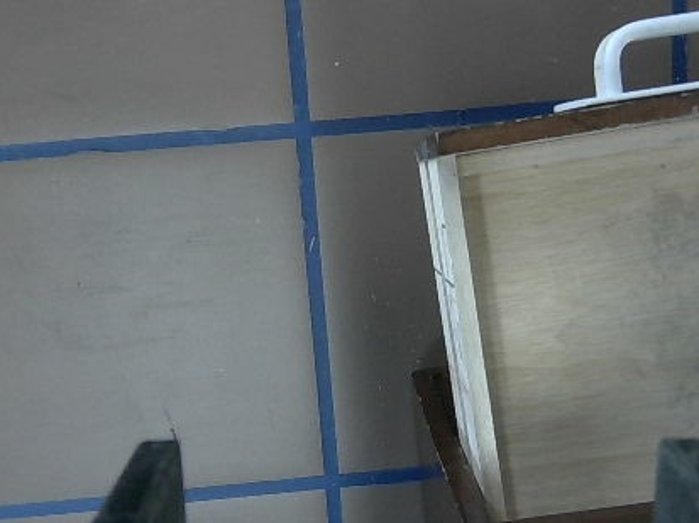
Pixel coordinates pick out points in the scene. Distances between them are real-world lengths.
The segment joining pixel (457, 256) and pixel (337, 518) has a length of 26 centimeters.
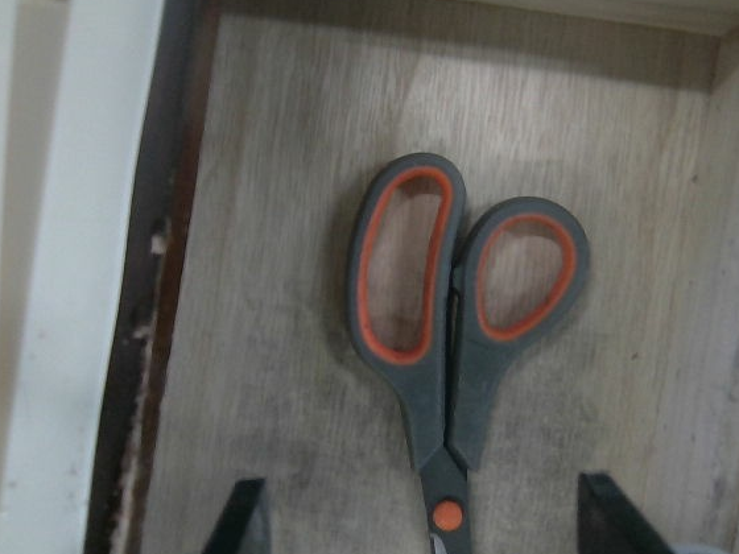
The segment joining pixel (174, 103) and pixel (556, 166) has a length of 13 centimeters.
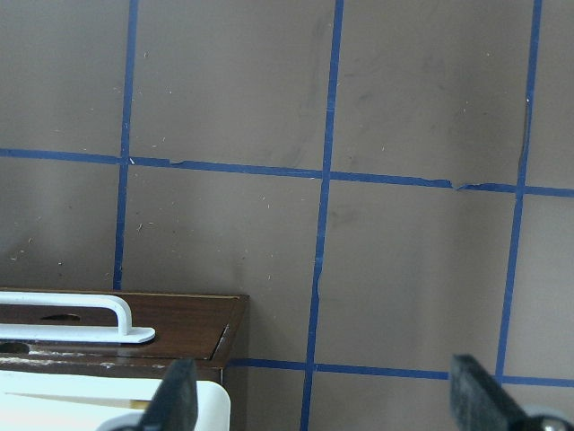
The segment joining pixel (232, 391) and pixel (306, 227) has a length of 22 centimeters.
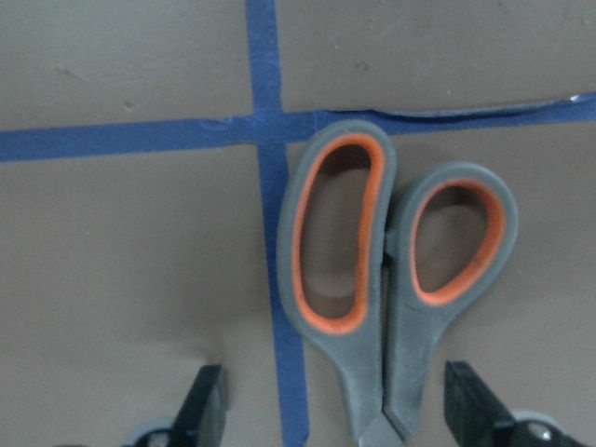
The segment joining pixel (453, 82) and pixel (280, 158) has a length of 7 centimeters.
